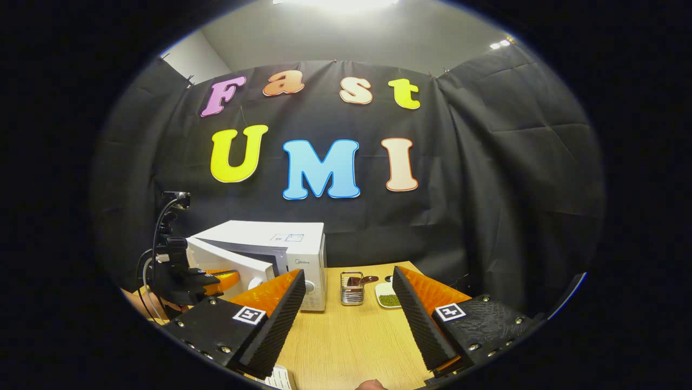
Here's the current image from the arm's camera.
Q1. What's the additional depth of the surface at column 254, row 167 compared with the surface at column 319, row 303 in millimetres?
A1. 317

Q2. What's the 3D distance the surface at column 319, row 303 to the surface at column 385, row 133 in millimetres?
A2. 840

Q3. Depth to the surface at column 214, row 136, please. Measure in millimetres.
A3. 653

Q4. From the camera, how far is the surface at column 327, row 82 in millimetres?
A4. 762

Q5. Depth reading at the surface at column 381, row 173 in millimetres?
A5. 785

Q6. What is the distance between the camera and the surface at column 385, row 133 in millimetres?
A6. 795

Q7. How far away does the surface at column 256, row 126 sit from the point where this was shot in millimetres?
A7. 700

